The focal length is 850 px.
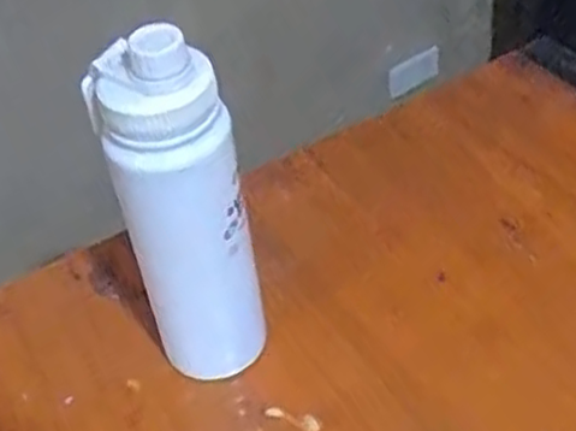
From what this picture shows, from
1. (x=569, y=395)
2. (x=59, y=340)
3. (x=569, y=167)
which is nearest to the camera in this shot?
(x=569, y=395)

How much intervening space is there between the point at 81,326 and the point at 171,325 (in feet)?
0.432

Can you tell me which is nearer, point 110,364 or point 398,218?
point 110,364

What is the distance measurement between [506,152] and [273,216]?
0.235 m

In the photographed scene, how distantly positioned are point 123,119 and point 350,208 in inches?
12.56

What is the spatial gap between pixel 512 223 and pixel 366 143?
164 mm

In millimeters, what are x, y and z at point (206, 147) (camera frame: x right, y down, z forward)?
(-48, -40, 497)

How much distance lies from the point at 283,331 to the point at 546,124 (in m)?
0.357

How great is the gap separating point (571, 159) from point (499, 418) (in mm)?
291

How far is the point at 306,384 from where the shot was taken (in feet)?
2.038

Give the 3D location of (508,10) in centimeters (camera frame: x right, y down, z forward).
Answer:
(49.1, -45.7, 188.3)

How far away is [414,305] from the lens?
26.96 inches

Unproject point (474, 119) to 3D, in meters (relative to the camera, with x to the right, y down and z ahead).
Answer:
(0.184, -0.094, 0.837)

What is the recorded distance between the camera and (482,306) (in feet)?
2.253

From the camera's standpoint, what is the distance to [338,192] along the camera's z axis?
2.547 ft

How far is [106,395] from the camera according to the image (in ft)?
2.058

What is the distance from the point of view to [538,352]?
25.68 inches

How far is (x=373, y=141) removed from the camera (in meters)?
0.824

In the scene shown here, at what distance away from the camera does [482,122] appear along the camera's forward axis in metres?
0.835

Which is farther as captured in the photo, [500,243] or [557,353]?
[500,243]

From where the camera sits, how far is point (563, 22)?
1.768m

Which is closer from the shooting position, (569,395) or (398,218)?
(569,395)

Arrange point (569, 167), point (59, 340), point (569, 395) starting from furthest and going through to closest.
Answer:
point (569, 167) > point (59, 340) > point (569, 395)
